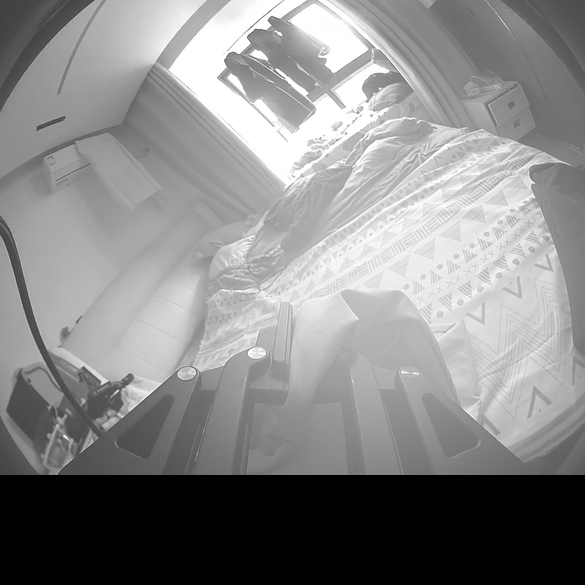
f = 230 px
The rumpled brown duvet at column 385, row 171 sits 1.0 m from the camera.
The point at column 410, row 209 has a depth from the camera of 0.7 m.
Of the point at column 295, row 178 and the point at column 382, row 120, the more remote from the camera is the point at column 295, row 178.
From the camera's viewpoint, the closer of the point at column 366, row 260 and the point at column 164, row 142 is the point at column 366, row 260.
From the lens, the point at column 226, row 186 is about 1.9 m away.
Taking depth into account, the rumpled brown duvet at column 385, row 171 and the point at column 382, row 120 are 0.8 m apart.
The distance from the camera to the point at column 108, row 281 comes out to 1.1 m.
